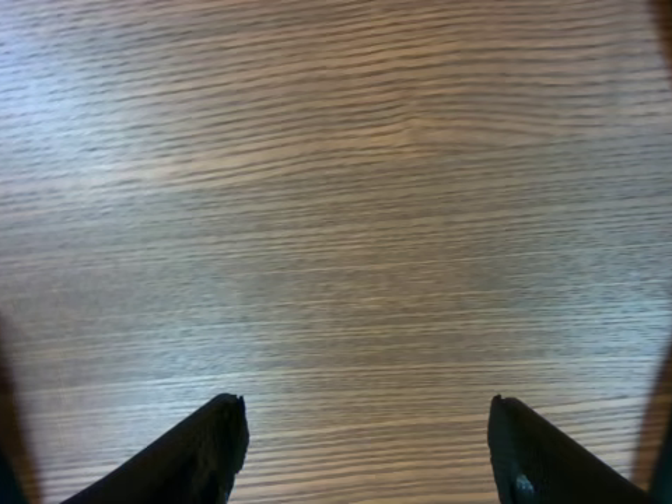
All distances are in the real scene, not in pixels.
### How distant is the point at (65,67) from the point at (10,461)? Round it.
The distance from the point at (10,461) to the point at (65,67) is 19 cm.

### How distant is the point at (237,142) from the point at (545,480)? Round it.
The distance from the point at (545,480) to the point at (237,142) is 15 cm.

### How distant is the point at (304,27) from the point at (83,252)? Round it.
The distance from the point at (83,252) to the point at (304,27) is 13 cm.

